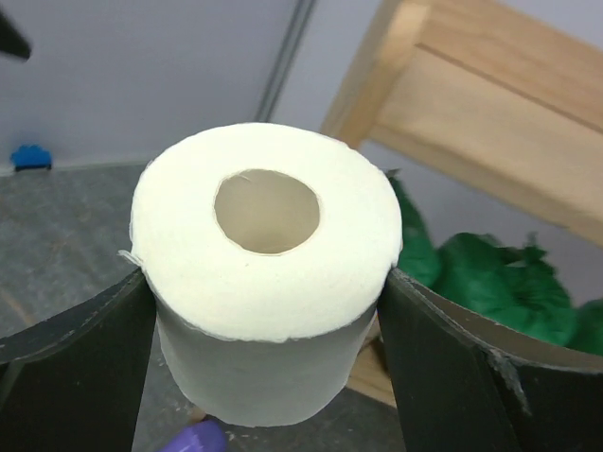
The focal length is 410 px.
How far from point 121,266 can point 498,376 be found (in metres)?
0.60

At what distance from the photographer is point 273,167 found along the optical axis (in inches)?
5.93

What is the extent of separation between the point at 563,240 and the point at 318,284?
0.56m

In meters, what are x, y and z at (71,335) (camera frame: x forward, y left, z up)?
(0.082, 0.048, -0.023)

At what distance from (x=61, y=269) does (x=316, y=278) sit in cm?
54.4

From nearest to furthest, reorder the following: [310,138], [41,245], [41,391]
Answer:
[41,391] → [310,138] → [41,245]

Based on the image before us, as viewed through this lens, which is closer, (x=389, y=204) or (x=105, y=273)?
(x=389, y=204)

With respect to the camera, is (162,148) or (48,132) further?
(162,148)

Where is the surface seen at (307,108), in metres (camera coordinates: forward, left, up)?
(0.875, -0.011, 0.251)

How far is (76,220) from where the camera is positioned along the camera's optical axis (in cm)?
61.3

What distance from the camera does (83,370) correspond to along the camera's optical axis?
8.5 cm

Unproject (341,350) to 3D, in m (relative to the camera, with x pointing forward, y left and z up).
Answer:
(0.130, -0.012, -0.039)

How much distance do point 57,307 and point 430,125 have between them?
0.50m

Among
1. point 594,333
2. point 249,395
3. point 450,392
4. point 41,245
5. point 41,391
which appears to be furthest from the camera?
point 41,245

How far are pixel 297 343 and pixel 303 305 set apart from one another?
0.01 meters

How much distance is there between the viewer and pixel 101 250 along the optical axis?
59.4 cm

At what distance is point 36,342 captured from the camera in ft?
0.25

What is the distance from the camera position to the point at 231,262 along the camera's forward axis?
125 mm

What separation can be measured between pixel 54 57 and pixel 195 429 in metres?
0.59

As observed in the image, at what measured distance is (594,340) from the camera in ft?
1.12

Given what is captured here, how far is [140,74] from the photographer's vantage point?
0.72m

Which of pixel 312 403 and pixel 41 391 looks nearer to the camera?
pixel 41 391

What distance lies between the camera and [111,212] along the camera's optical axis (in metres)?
0.65
